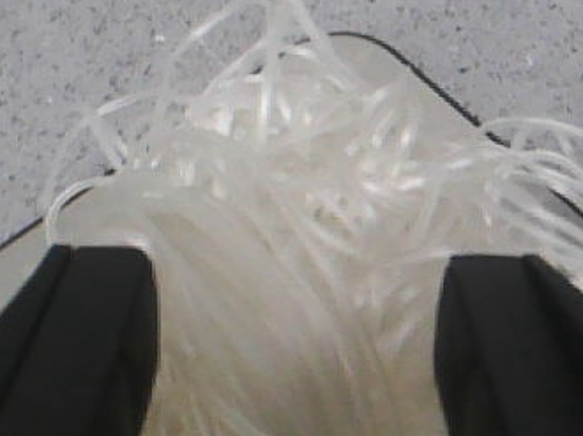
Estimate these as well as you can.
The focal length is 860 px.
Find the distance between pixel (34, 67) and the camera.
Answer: 28.8 centimeters
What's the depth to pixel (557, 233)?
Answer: 20.2 centimeters
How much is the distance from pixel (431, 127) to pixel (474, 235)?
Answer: 2.9 centimeters
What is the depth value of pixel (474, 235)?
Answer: 18.3 centimeters
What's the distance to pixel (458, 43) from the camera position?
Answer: 28.3 centimeters
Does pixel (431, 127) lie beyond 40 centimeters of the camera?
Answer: No
